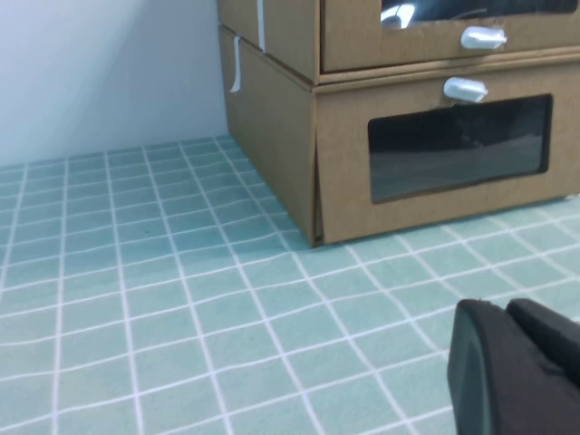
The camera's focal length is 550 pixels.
the point at column 408, row 77 z-depth (cm) = 44.3
the point at column 154, row 244 distance to camera (cm) = 51.0
distance from the point at column 439, row 35 to the point at column 408, row 77 (cm) = 3.9
the point at column 194, row 124 z-depth (cm) = 76.6
distance from camera to the point at column 541, row 86 (cm) = 48.9
the point at column 439, row 35 camera depth (cm) = 43.6
